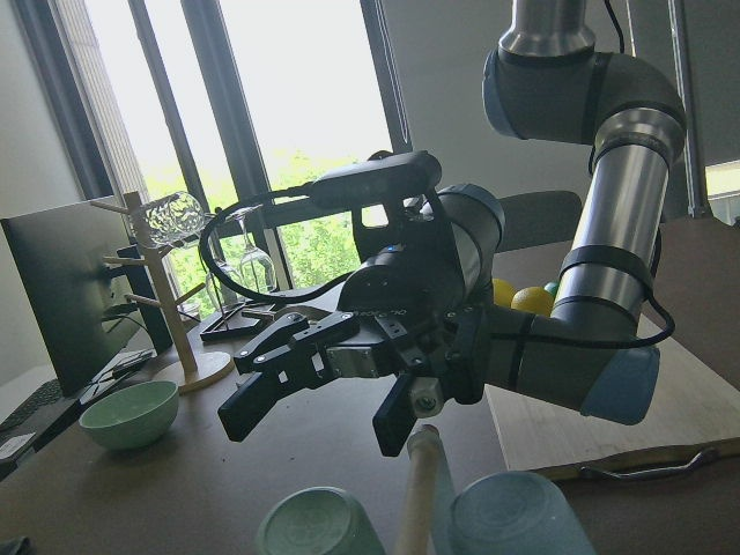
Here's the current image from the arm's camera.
Roughly how far is the spot at <417, 214> from the spot at <577, 323> in the actual scene in cm?
16
Roughly how far is the spot at <630, 205> from the spot at <639, 449> in the actual scene in cm?
22
Roughly how far is the spot at <520, 352> from the spot at <150, 483> in the actual scene in cm?
49
